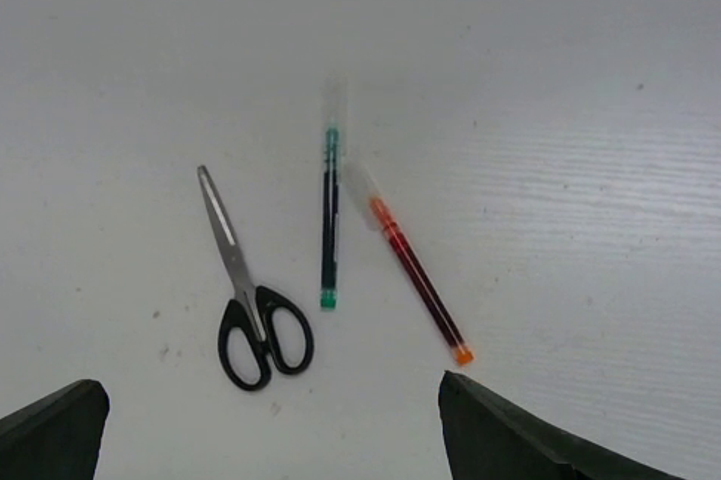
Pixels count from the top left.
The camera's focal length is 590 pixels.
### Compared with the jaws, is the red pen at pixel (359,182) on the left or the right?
Right.

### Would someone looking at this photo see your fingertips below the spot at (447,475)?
No.

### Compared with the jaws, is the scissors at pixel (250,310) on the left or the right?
Left.

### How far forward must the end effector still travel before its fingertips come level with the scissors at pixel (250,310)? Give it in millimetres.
163 mm.

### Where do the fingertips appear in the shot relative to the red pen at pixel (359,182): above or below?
Below.

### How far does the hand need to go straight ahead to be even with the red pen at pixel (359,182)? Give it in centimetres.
21.3 cm.

